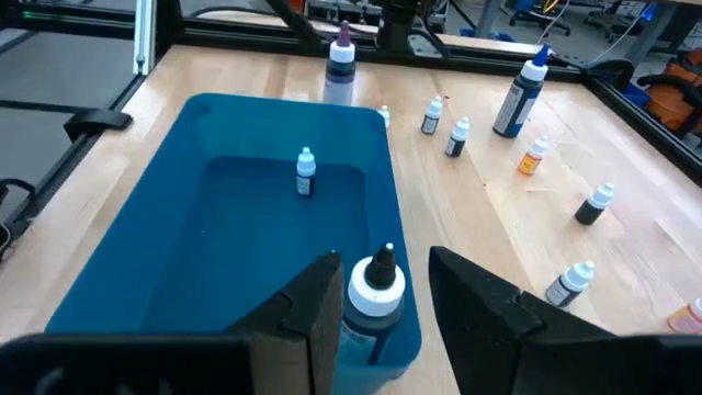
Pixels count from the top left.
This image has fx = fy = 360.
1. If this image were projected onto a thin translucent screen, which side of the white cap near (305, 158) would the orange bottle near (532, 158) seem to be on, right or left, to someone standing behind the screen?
Left.
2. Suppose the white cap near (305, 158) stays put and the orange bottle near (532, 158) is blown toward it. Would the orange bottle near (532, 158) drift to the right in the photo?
No.
